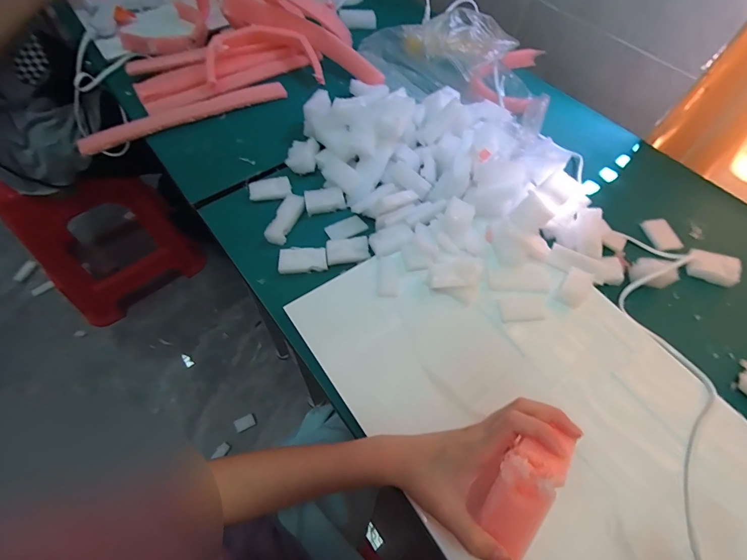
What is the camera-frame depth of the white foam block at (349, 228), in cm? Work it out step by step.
Edges: (327, 236), (364, 221)
Physical size across the line of sight ≈ 4.7 cm
Size in the image = √((364 − 327)² + (236 − 221)²) = 40 px
Focal length ≈ 390 px
Depth = focal length × physical size / size in the image = 390 × 4.7 / 40 = 45.8 cm
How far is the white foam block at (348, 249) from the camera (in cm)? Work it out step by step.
Edges: (326, 253), (368, 248)
Physical size across the line of sight ≈ 5.0 cm
Size in the image = √((368 − 326)² + (253 − 248)²) = 42 px
Depth = focal length × physical size / size in the image = 390 × 5.0 / 42 = 46.4 cm
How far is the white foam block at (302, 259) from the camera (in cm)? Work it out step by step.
Edges: (278, 262), (327, 258)
Physical size across the line of sight ≈ 5.6 cm
Size in the image = √((327 − 278)² + (262 − 258)²) = 49 px
Depth = focal length × physical size / size in the image = 390 × 5.6 / 49 = 44.6 cm
